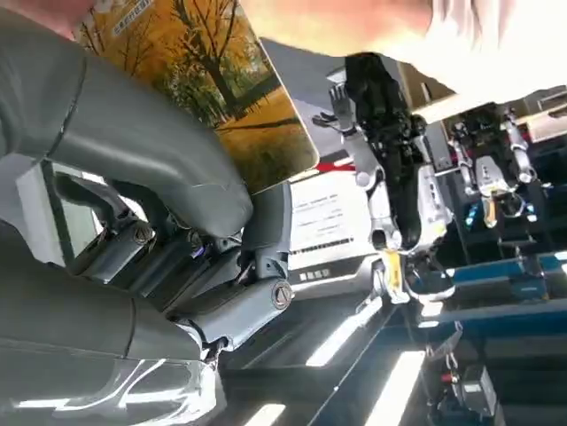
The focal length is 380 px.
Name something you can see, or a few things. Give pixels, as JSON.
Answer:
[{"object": "card", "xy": [220, 84]}]

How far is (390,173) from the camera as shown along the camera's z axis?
179.6 centimetres

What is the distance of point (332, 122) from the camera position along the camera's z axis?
1.812 metres

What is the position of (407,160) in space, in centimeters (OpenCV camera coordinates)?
(57.6, -24.8, 185.2)

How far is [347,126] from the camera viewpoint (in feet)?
5.813

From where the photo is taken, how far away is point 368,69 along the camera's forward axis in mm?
1873

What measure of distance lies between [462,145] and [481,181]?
39.3cm

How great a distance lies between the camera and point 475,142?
382.0cm

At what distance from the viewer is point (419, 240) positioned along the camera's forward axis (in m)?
1.775

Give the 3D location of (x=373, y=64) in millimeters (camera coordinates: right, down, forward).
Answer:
(427, -714, 1880)

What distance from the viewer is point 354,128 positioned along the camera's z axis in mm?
1768

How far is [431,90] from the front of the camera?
2.161 meters

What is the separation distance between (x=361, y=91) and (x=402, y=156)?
364 millimetres
